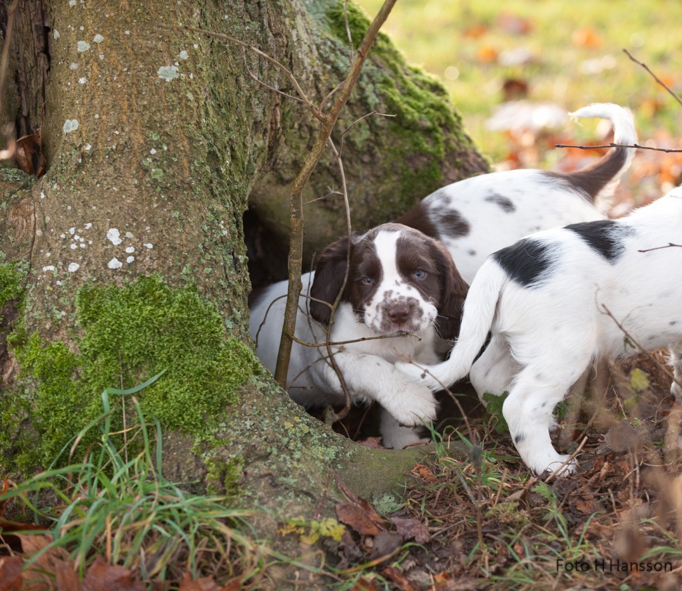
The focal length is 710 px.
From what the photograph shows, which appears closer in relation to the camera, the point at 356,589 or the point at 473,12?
the point at 356,589

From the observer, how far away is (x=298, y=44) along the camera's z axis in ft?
13.1

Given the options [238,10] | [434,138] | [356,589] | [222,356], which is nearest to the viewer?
[356,589]

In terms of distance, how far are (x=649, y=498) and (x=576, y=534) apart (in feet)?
1.34

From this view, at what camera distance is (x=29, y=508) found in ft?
8.52

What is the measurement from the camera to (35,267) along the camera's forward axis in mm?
2838

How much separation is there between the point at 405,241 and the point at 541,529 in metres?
1.63

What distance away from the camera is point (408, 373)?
3098 millimetres

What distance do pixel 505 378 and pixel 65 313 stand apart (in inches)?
80.0

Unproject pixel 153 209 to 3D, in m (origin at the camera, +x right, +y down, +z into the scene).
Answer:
(-0.77, -0.35, 2.93)

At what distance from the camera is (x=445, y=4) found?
10000 mm

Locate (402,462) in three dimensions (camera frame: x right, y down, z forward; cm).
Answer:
(26, 69, 295)

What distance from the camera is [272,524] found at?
2.41 metres

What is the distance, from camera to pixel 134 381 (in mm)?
2754

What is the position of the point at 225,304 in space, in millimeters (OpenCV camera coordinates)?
(-489, 37, 3010)

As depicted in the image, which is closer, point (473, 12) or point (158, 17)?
point (158, 17)

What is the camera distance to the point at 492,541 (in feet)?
8.29

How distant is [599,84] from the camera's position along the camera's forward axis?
7691mm

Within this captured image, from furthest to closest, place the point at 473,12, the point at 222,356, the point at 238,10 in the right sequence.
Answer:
1. the point at 473,12
2. the point at 238,10
3. the point at 222,356

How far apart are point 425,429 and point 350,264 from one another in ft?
3.43

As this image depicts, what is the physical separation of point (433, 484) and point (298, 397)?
4.83ft

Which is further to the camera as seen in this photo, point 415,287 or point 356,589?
point 415,287

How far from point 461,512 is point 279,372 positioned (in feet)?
3.87
